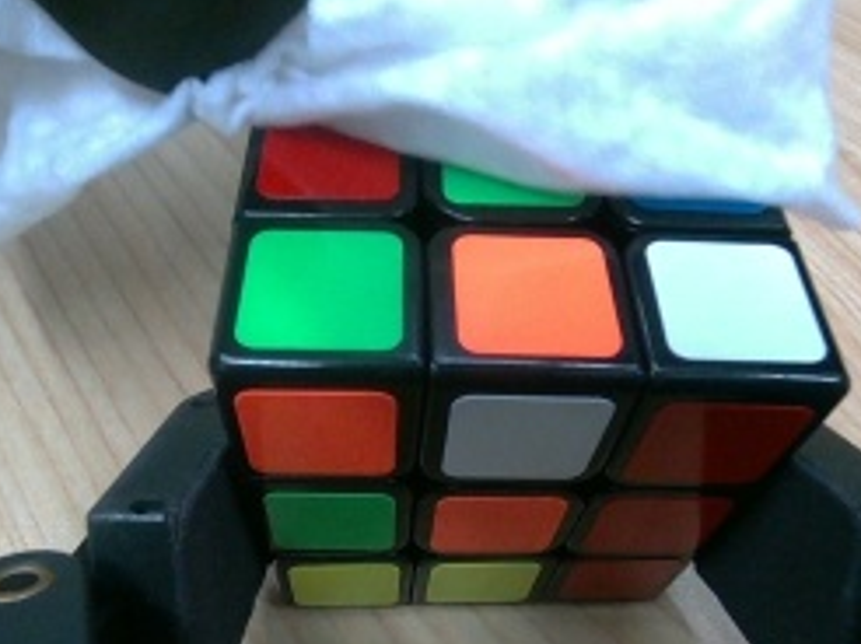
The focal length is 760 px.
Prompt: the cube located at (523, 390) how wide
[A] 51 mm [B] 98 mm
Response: A

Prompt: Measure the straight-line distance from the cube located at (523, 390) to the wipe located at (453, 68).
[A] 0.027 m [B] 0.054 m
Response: A

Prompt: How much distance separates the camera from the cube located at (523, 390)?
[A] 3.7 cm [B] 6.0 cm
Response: B

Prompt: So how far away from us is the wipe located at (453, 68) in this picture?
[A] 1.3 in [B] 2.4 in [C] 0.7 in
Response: B

